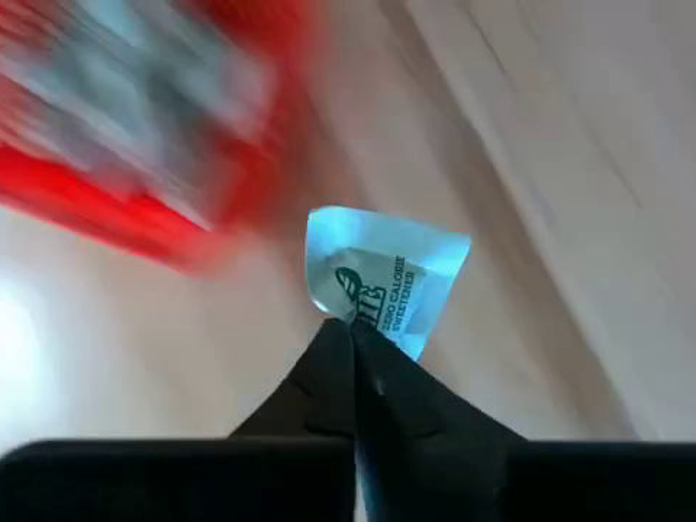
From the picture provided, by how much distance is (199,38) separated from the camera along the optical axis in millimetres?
169

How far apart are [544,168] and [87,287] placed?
0.199m

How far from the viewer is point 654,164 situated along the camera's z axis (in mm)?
156

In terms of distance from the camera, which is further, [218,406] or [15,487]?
[218,406]

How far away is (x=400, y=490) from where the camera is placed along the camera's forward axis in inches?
2.62

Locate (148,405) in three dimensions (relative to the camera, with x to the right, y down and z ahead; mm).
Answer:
(-88, 64, 200)

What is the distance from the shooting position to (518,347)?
164mm

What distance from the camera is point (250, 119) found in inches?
6.95

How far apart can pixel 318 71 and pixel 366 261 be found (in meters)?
0.104

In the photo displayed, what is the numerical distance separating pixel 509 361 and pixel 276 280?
0.298 feet

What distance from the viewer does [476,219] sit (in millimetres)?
169

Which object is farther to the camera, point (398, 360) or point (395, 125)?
point (395, 125)

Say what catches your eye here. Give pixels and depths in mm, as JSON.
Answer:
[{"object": "bin", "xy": [90, 131], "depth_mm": 189}]

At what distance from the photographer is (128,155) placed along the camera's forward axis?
0.598ft

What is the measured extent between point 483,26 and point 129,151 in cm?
14.1

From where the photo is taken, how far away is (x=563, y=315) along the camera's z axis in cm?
16.1

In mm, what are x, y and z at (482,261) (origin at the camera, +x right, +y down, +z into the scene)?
(46, 0, 168)

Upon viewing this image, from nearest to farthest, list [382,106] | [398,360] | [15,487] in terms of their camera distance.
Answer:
[15,487]
[398,360]
[382,106]
